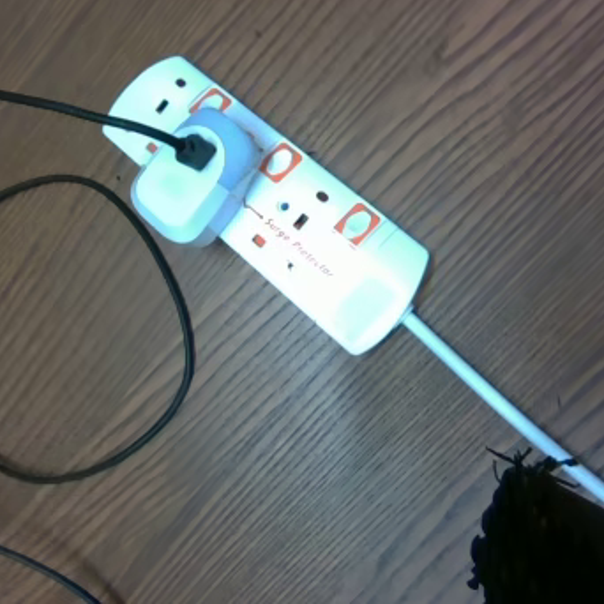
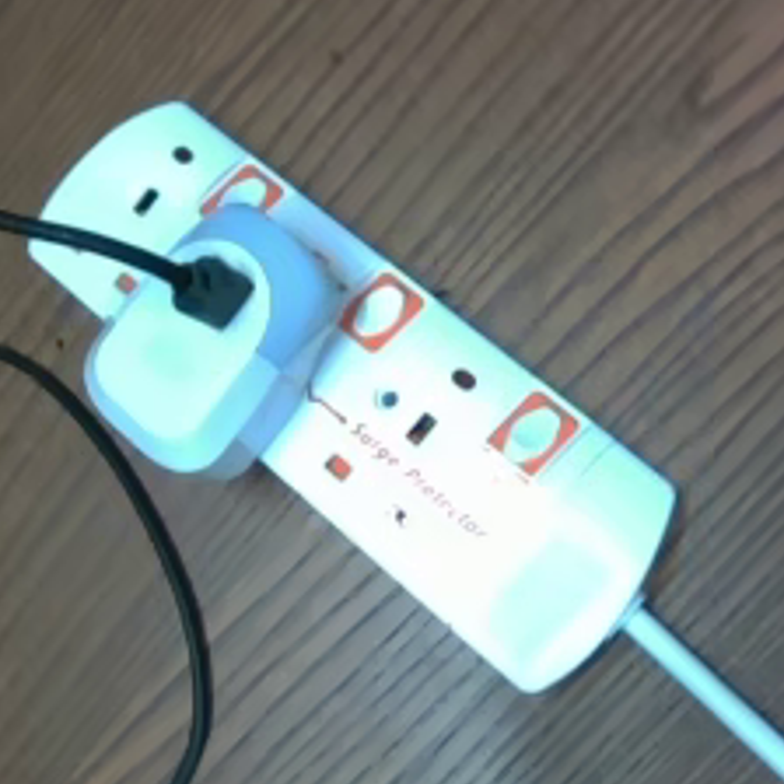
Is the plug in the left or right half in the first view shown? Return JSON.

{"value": "left"}

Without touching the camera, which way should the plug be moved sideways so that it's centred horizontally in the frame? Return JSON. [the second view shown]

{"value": "right"}

